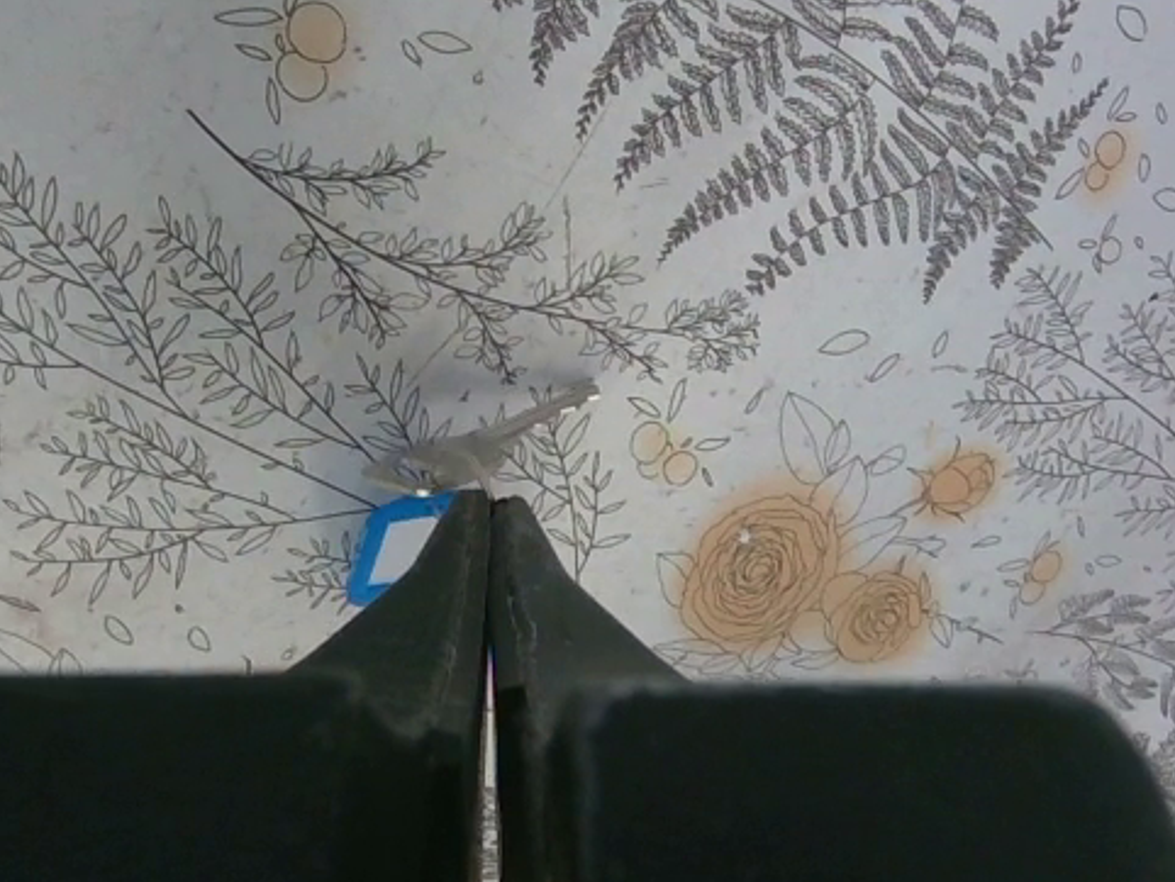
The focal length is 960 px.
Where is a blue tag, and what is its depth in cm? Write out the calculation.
Pixel: (398, 527)
Opposite edges: (352, 603), (417, 497)
Size in pixels = sqrt((417 - 352)^2 + (603 - 497)^2) = 124 px
Real size: about 2.6 cm
Depth = focal length * real size / size in pixels = 960 * 2.6 / 124 = 20.1 cm
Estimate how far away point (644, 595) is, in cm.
21.8
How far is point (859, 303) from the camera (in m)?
0.208
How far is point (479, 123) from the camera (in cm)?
17.2
